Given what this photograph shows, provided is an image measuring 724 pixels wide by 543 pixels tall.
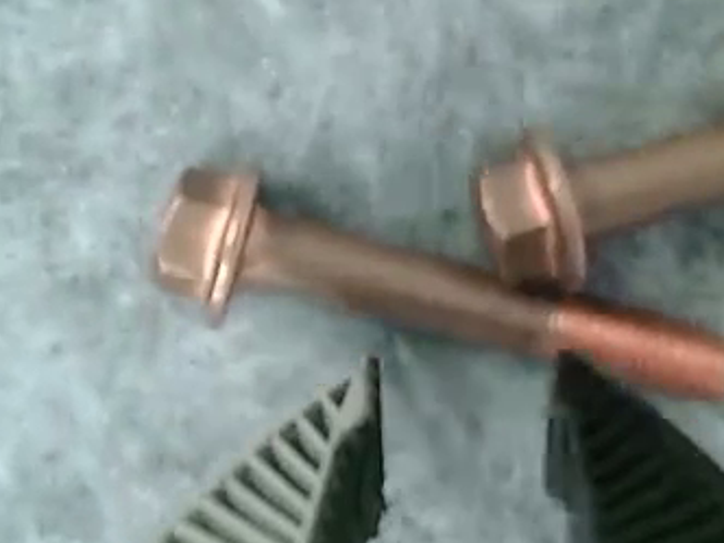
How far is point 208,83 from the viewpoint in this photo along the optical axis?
0.130 meters

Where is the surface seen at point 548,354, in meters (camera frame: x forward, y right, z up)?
(0.128, 0.024, -0.011)

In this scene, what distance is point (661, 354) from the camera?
125mm

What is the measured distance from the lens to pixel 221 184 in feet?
0.413

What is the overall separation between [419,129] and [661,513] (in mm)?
58

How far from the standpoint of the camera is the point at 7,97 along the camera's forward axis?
132mm

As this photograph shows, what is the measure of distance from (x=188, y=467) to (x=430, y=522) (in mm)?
35

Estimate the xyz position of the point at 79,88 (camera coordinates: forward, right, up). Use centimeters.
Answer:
(13.1, -3.5, 2.3)

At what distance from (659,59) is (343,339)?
0.056 meters

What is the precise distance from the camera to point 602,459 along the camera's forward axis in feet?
0.348

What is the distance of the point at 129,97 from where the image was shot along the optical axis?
5.15 inches

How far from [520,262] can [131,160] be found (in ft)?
0.170

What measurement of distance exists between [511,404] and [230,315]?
0.040 m

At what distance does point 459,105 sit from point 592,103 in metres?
0.017

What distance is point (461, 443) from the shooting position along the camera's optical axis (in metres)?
0.137

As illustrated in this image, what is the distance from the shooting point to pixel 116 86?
13.1cm

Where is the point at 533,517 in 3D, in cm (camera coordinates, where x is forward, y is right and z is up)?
(13.9, 2.4, -3.6)

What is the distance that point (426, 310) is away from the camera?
0.127 meters
